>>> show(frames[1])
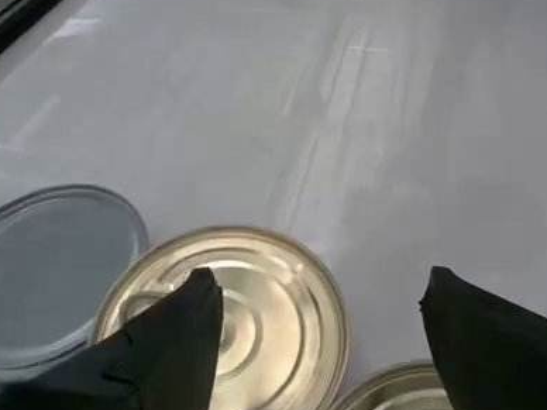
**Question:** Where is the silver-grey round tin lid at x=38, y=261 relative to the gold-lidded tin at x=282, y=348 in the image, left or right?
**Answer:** Left.

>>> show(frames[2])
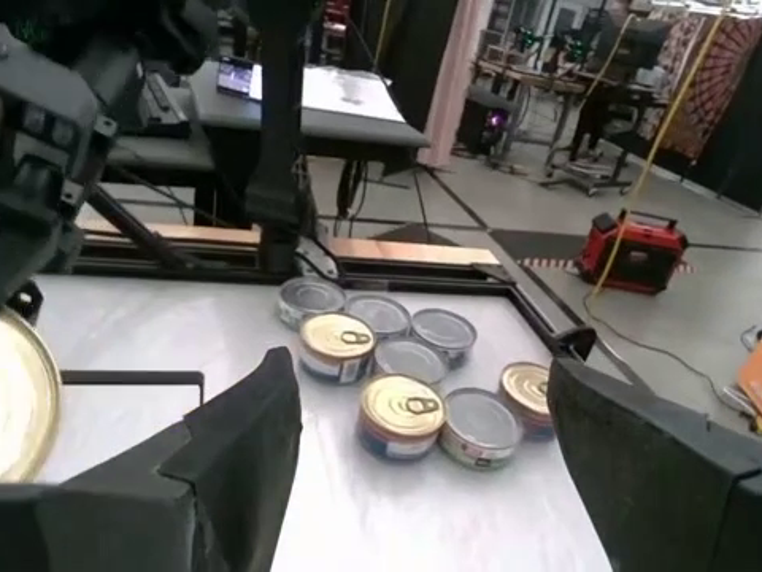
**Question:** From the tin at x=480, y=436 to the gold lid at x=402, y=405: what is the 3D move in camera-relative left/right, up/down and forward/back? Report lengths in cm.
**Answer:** Left: 7.5 centimeters, up: 2.9 centimeters, forward: 0.4 centimeters.

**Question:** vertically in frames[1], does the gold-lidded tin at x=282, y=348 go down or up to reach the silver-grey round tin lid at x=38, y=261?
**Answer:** Up.

